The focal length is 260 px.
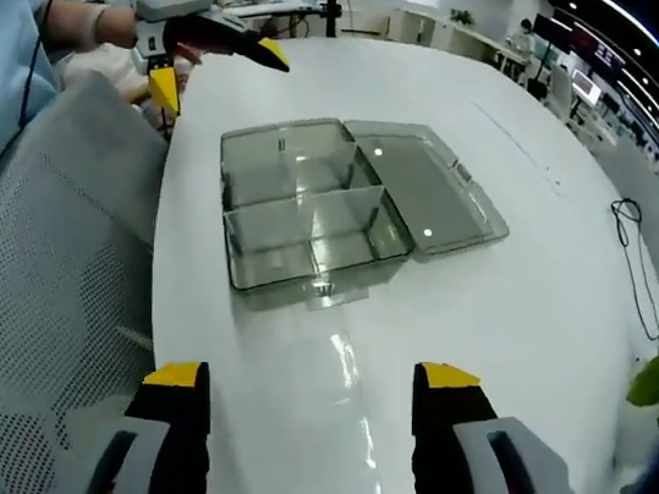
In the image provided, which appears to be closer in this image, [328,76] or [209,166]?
[209,166]

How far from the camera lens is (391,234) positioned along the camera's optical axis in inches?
7.40

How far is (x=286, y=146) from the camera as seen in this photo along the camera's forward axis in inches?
9.70

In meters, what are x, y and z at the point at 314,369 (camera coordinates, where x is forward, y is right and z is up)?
(0.159, -0.009, -0.082)

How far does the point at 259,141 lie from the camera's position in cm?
22.9

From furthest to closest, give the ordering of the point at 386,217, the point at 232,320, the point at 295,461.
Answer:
the point at 386,217 > the point at 232,320 > the point at 295,461

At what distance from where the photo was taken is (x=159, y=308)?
6.58 inches

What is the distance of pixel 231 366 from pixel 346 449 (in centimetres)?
9.6

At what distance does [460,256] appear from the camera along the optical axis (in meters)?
0.219

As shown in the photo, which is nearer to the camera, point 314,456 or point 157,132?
point 314,456

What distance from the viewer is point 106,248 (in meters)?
0.186

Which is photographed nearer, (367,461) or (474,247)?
(367,461)

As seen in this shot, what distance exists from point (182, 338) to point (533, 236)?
1.233 feet

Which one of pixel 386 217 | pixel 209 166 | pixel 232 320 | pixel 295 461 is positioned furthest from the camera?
pixel 209 166

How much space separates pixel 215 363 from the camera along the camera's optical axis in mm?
153

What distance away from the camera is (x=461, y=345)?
174mm

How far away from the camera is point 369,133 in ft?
0.844

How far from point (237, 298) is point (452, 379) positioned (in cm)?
15.2

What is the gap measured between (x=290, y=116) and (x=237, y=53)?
11.8 centimetres

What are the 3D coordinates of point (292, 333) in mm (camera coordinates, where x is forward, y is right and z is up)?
(171, -25, -60)

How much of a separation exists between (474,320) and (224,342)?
0.645ft

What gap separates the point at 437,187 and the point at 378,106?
0.660 ft

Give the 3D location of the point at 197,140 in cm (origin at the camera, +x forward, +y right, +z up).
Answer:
(28.1, -16.7, 13.9)
